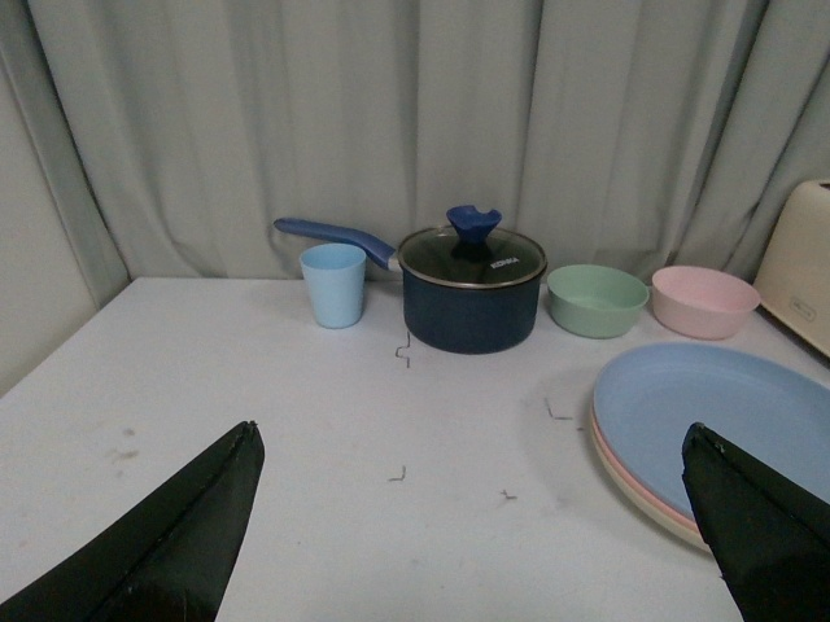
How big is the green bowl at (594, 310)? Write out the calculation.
True span ≈ 10.9 cm
Edge pixels: (550, 301), (646, 301)
Span in pixels = 646 − 550 = 96 px
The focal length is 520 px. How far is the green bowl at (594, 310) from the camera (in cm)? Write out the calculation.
Depth = focal length × true span / span in pixels = 520 × 10.9 / 96 = 59.0 cm
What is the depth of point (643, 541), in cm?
37.4
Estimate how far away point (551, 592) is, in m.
0.343
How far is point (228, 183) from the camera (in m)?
0.630
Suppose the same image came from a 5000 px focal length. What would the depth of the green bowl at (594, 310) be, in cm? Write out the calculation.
Depth = focal length × true span / span in pixels = 5000 × 10.9 / 96 = 567.7 cm
